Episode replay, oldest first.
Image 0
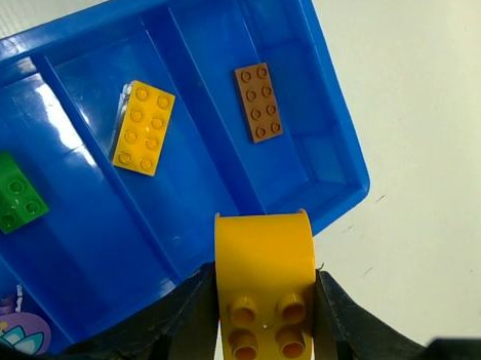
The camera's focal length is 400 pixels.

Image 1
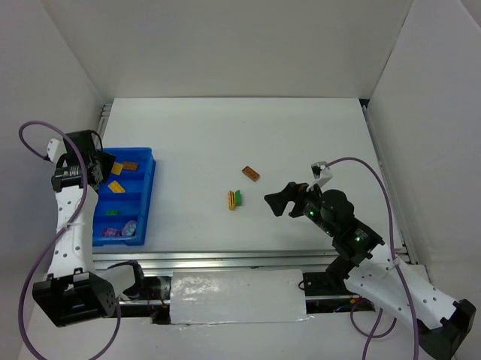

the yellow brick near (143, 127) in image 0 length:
0.06 meters
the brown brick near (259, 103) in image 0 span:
0.06 meters
